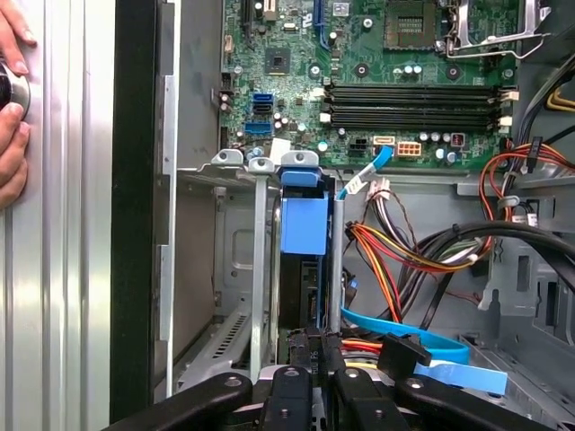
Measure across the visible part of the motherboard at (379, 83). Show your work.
True span ≈ 24.1 cm
Edges: (221, 80), (513, 86)
Span in the image = √((513 - 221)² + (86 - 80)²) = 292 px
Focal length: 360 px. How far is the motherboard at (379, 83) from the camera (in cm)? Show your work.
Distance = focal length · true span / span in the image = 360 · 24.1 / 292 = 29.7 cm
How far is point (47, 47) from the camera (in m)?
0.340
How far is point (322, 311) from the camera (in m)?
0.177
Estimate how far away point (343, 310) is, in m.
0.225
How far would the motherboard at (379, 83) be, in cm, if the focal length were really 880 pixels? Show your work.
Distance = focal length · true span / span in the image = 880 · 24.1 / 292 = 72.6 cm
